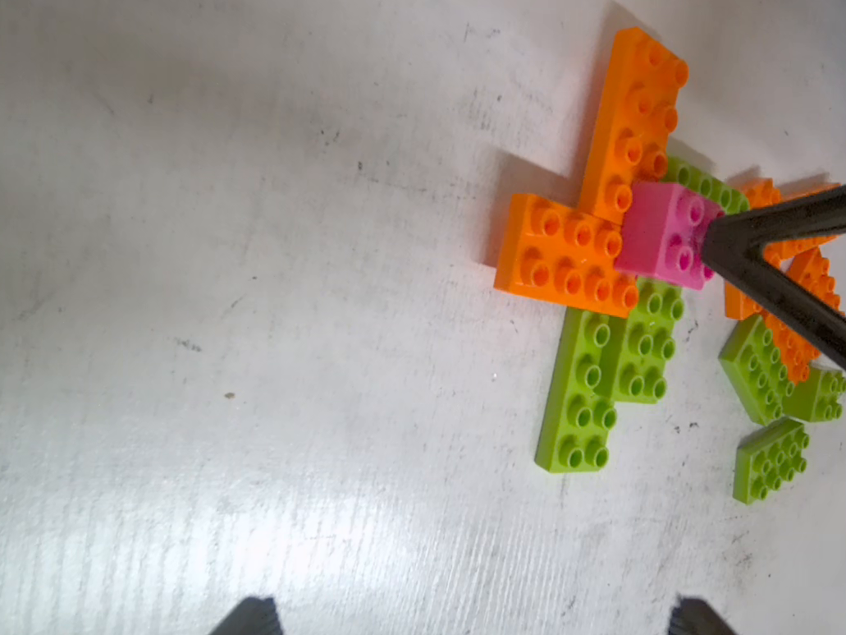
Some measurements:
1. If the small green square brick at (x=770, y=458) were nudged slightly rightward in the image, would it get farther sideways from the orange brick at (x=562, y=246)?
yes
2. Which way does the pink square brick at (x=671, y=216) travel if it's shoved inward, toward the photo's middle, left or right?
left
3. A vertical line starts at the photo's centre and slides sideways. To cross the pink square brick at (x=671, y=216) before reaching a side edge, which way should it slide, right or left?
right
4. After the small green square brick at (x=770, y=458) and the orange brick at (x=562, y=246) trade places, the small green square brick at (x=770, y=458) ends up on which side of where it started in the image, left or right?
left
